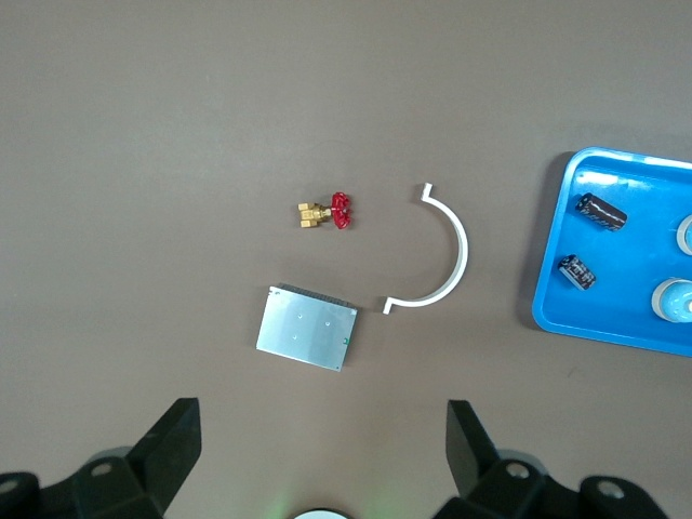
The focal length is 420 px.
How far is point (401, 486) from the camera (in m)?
0.682
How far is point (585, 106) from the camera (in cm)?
58.3
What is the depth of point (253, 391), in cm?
67.0
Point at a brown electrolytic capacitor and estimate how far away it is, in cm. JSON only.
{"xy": [595, 208], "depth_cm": 57.6}
